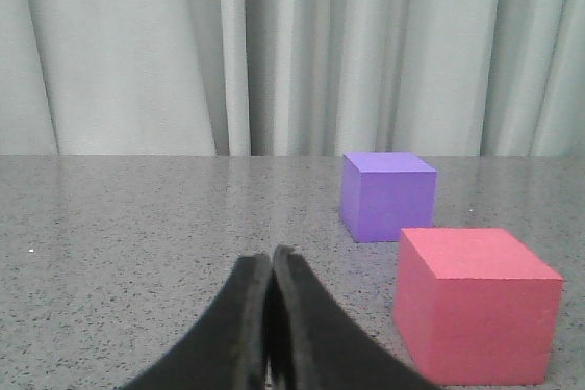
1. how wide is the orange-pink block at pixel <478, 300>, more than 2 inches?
yes
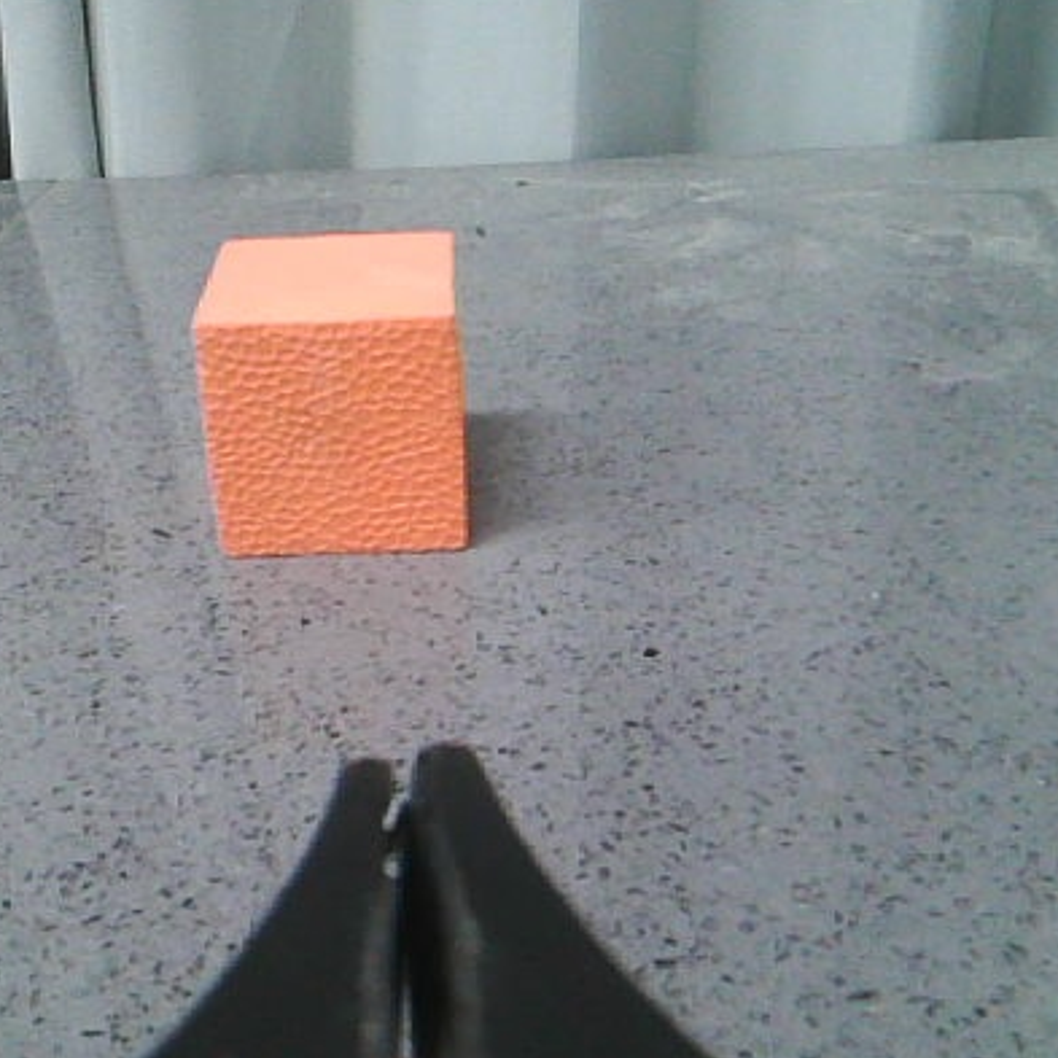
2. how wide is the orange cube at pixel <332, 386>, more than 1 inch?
yes
